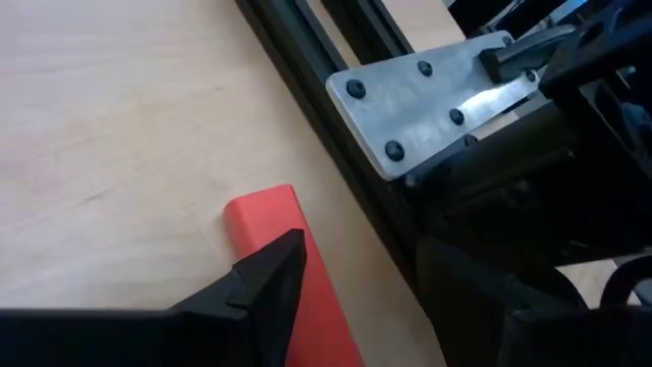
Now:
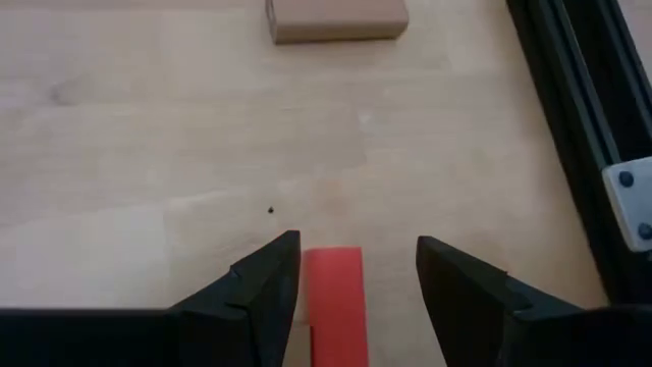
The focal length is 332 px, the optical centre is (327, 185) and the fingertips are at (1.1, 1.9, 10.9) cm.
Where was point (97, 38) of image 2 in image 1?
out of view
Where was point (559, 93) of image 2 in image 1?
out of view
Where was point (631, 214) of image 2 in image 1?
[369, 132]
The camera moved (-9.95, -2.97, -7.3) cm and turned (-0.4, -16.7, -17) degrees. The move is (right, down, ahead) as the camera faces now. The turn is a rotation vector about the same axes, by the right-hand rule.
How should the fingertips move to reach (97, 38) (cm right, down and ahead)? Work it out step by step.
Same point in image 1: out of view, so can't triangulate
Estimated depth ≈ 15.7 cm
Right of the camera ≈ -11.0 cm
Down from the camera ≈ -7.1 cm
Offset = (right, down, depth) − fingertips = (-11.0, -7.1, 15.7) − (1.1, 1.9, 10.9) = (-12.1, -9.0, 4.8) cm
Between the fingers? no
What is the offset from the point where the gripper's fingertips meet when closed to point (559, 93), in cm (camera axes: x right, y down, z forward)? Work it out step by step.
Same point in image 1: out of view, so can't triangulate
Estimated depth ≈ 20.9 cm
Right of the camera ≈ 14.8 cm
Down from the camera ≈ -5.9 cm
Offset = (right, down, depth) − fingertips = (14.8, -5.9, 20.9) − (1.1, 1.9, 10.9) = (13.7, -7.8, 10.0) cm
Between the fingers? no
